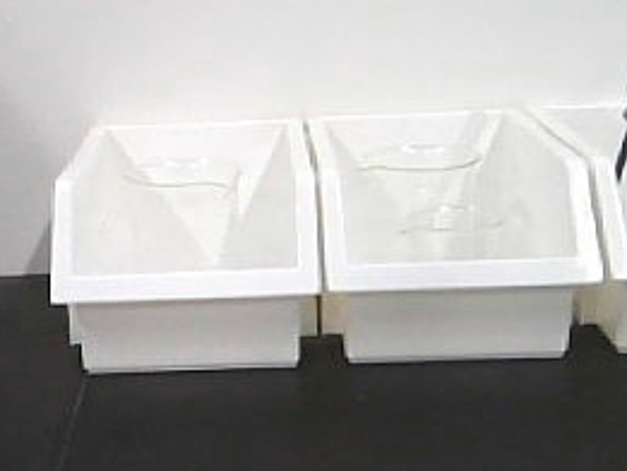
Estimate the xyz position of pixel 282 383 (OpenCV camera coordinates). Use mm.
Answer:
(-18, 84, 673)

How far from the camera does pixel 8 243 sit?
0.879 meters

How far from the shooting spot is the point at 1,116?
2.793ft

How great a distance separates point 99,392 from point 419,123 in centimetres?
32.5

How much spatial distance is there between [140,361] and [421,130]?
288 mm

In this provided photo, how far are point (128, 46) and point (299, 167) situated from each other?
200 millimetres

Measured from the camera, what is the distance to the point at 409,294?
2.203ft

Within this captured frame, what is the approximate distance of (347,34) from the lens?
0.853 m

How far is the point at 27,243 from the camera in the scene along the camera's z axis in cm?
88.0

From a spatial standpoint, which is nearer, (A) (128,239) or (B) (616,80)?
(A) (128,239)

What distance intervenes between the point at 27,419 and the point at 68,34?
1.051 feet

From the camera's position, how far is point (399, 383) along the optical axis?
670mm

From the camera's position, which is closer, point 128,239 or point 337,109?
point 128,239

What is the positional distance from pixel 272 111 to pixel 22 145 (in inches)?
7.26

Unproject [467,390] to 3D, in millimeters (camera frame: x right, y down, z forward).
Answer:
(84, 86, 657)

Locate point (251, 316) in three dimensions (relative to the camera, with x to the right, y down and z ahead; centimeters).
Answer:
(-3.6, 4.6, 68.0)

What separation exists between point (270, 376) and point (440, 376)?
98 mm

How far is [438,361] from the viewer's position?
701mm

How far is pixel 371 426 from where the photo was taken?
0.617 m

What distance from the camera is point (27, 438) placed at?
605 millimetres
